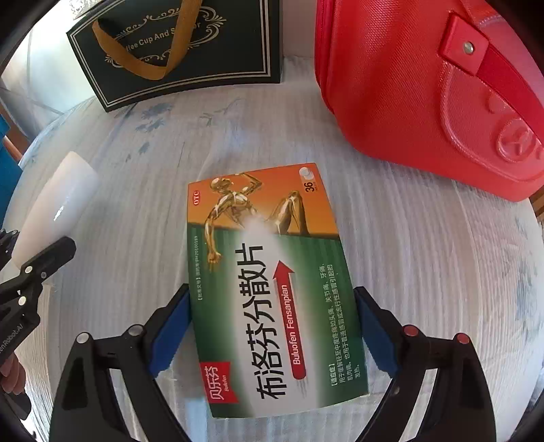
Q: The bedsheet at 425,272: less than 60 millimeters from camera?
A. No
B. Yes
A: A
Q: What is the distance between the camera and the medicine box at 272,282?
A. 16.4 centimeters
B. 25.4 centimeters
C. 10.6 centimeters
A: C
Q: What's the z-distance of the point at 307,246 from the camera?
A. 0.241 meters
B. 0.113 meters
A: B
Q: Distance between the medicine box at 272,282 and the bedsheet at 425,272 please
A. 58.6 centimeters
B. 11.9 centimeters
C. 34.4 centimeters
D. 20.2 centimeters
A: B
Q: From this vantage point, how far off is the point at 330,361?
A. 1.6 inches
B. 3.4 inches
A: B
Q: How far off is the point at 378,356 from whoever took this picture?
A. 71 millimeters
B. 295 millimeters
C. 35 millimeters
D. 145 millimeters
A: A
